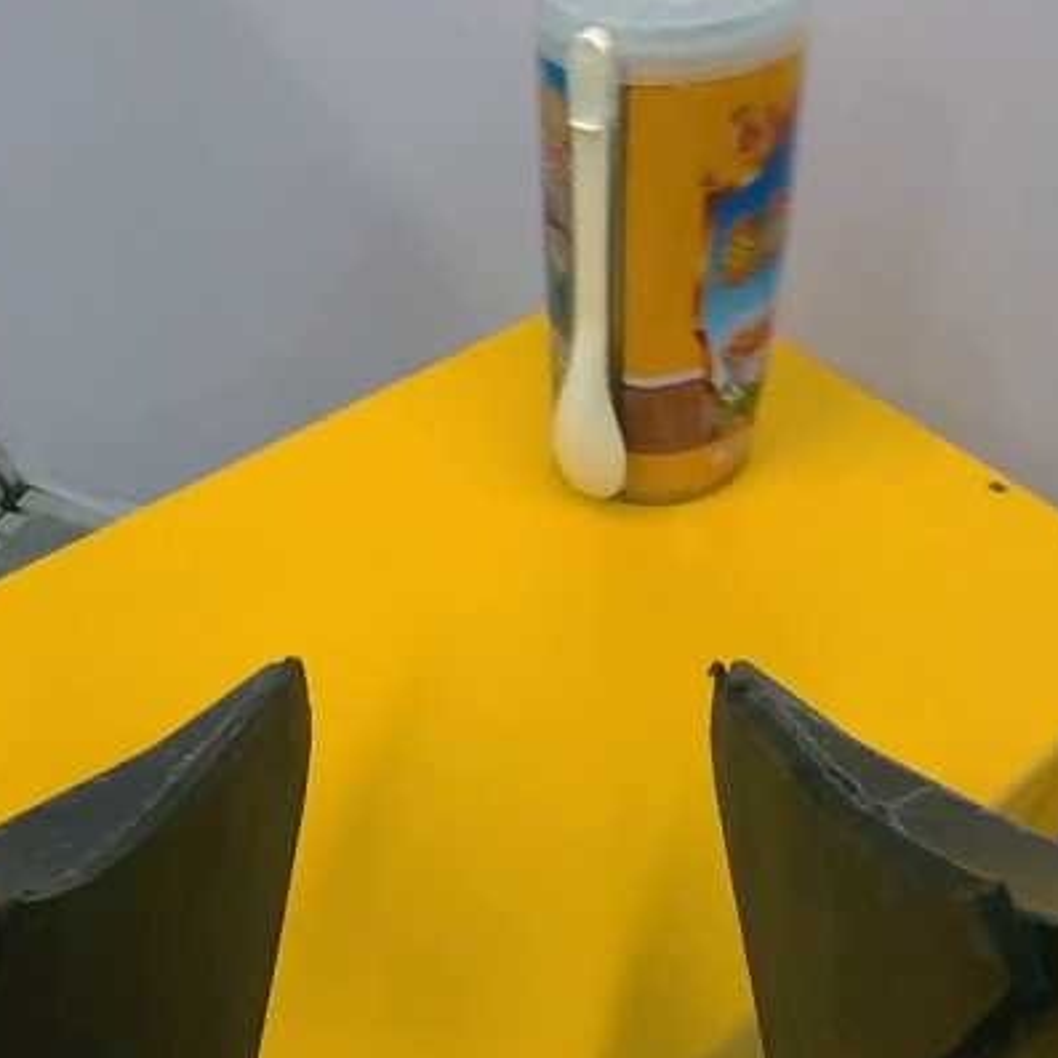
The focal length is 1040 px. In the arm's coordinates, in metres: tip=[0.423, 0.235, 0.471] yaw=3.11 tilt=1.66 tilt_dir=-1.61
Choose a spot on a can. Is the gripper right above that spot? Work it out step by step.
Can: pixel (699, 11)
Going straight down, the gripper lands at: (538, 997)
Error right in the image ≈ 0.045 m
Error up in the image ≈ 0.156 m
Image right, in the arm's axes = (cos(yaw), sin(yaw)) = (cos(3.11), sin(3.11)) = (-1.000, 0.032)
Image up, in the arm's axes = (-sin(yaw), cos(yaw)) = (-0.032, -1.000)
Move = error right × image right + error up × image up = 0.045 × (-1.000, 0.032) + 0.156 × (-0.032, -1.000) = (-0.050, -0.155) m
Target = tip + move = (0.423, 0.235) + (-0.050, -0.155) = (0.373, 0.080) m
Length of the move = √((-0.050)² + (-0.155)²) = 0.163 m
Lined up (within 0.02 m)? 0.163 ≥ 0.02, so no
